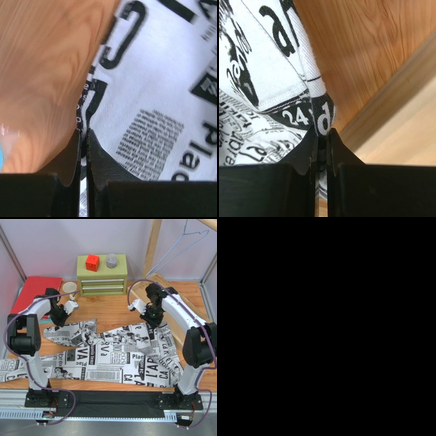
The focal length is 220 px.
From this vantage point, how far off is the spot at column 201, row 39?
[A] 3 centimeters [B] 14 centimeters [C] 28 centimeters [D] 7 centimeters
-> B
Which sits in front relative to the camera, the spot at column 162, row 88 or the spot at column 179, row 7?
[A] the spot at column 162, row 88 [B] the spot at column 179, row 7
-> B
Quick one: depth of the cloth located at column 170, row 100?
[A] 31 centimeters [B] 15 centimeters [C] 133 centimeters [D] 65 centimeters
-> B
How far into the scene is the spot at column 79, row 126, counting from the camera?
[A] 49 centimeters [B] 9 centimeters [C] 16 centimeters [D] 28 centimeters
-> C
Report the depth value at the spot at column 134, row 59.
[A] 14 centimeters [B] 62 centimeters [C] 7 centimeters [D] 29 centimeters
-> A
